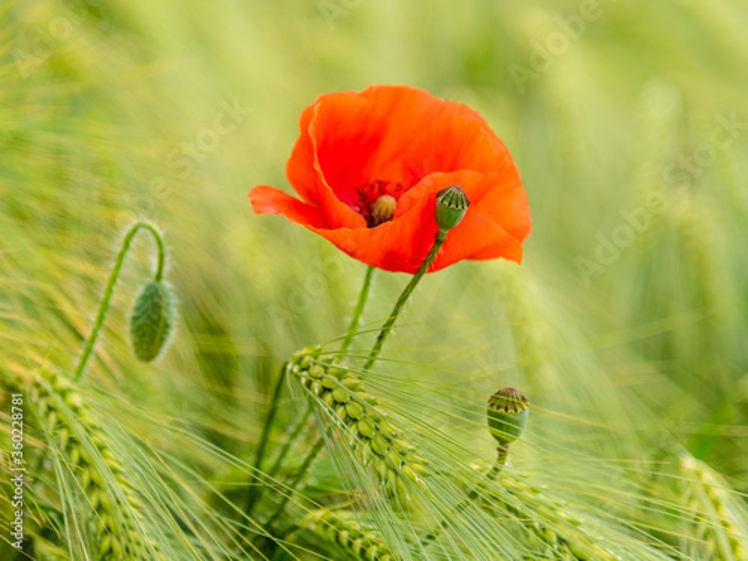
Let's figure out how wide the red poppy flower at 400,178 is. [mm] 57 mm
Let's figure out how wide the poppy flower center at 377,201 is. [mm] 12 mm
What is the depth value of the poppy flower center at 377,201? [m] 0.312 m
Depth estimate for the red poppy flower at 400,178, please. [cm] 31.6 cm
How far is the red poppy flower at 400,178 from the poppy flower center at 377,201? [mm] 9 mm
